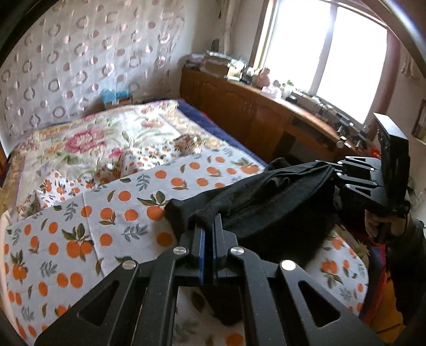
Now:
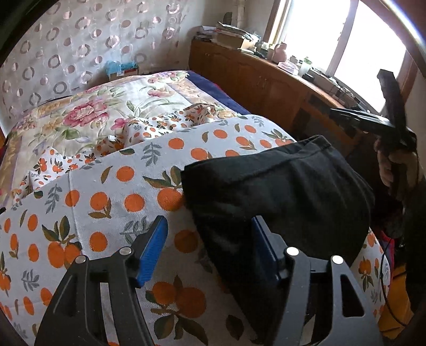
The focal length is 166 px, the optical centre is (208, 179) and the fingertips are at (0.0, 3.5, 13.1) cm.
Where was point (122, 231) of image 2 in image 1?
[123, 233]
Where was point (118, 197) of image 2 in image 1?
[120, 211]
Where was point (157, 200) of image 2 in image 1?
[146, 213]
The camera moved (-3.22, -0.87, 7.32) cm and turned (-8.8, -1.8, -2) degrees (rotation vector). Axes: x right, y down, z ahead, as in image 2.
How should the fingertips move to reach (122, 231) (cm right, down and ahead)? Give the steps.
Same point in image 1: (123, 233)
Lens distortion: too large to triangulate
Estimated depth: about 12.5 cm
Right of the camera: about -7.5 cm
Down from the camera: about 4.5 cm
From the fingertips = (right, down, depth) - fingertips = (-7.5, 4.5, 12.5) - (0.0, 3.5, 13.1) = (-7.5, 1.0, -0.6) cm
Would the fingertips close on that exact spot? no
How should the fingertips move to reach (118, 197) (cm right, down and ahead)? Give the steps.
Same point in image 1: (120, 211)
Lens distortion: too large to triangulate
Estimated depth: about 14.3 cm
Right of the camera: about -8.7 cm
Down from the camera: about 1.7 cm
From the fingertips = (right, down, depth) - fingertips = (-8.7, 1.7, 14.3) - (0.0, 3.5, 13.1) = (-8.7, -1.8, 1.2) cm
Would the fingertips close on that exact spot? no
